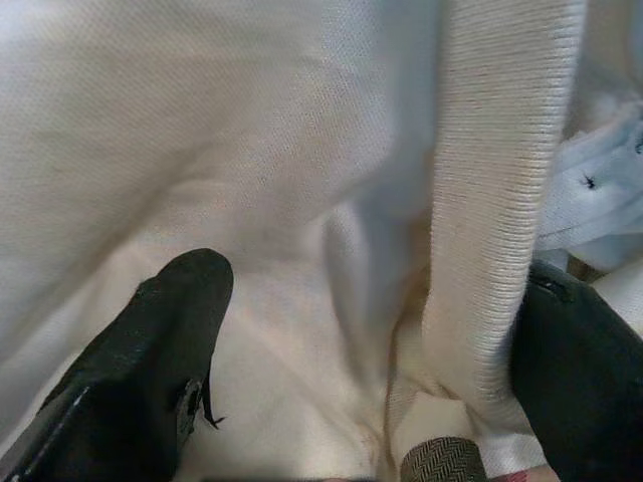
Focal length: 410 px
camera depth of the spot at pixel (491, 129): 0.07 m
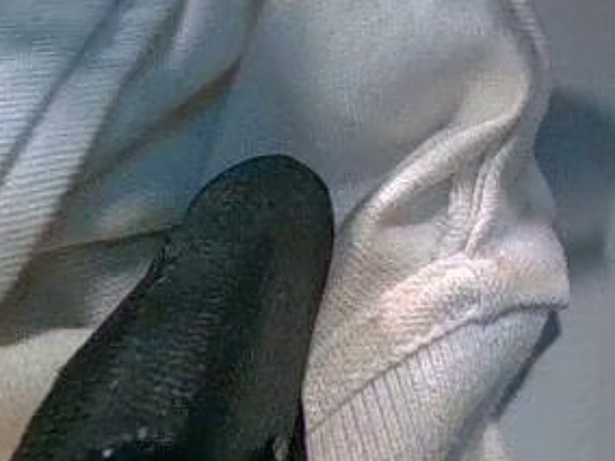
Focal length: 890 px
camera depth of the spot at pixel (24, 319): 0.10 m
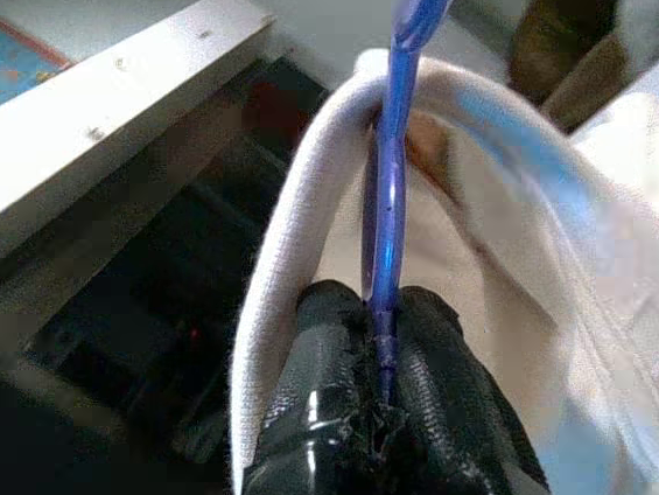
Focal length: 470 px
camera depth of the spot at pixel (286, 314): 0.09 m
